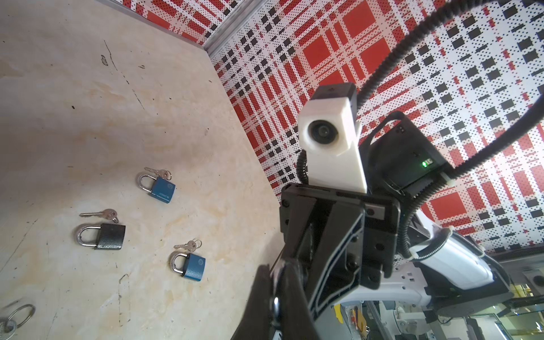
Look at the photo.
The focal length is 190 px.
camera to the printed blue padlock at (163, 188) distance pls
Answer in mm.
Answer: 352
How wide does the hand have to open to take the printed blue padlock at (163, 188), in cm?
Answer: 3.5
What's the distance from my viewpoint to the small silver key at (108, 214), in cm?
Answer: 28.1
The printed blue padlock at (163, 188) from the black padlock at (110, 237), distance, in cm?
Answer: 10.6
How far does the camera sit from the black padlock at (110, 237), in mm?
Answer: 264
